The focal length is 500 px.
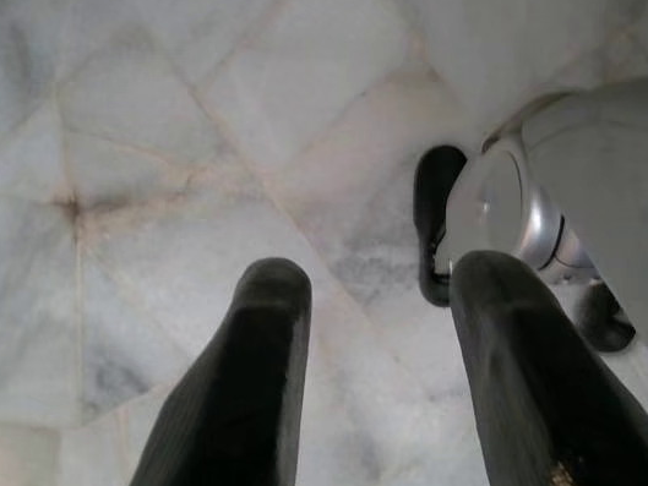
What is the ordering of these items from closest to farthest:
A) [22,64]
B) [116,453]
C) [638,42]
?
[638,42], [22,64], [116,453]

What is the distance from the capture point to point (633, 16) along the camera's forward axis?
0.55m

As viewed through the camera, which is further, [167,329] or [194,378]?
[167,329]

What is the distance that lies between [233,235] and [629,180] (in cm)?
50.4

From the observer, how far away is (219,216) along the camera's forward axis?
2.026 ft

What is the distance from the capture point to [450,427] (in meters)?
0.62

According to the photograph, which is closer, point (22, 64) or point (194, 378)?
point (194, 378)

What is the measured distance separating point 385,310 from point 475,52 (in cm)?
32.1

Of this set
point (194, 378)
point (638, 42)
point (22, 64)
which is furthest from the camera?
point (22, 64)

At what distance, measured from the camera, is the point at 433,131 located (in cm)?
58.3

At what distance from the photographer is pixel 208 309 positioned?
634mm

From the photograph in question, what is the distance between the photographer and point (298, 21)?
0.58m

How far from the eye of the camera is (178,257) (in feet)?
2.06

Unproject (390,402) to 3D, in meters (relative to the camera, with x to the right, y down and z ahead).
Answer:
(0.084, 0.203, 0.628)

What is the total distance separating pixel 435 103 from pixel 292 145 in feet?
0.57

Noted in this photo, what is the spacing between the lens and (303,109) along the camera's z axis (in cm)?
59.4

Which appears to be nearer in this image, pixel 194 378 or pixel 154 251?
pixel 194 378

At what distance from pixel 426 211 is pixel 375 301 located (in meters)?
0.13

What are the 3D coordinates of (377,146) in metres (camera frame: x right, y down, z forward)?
(0.064, -0.114, 0.591)

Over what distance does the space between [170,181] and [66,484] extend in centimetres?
44.3

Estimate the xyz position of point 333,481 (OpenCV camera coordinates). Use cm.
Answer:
(1.3, 31.6, 64.9)

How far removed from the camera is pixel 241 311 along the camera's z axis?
78 millimetres

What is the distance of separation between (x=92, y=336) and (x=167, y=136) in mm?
276
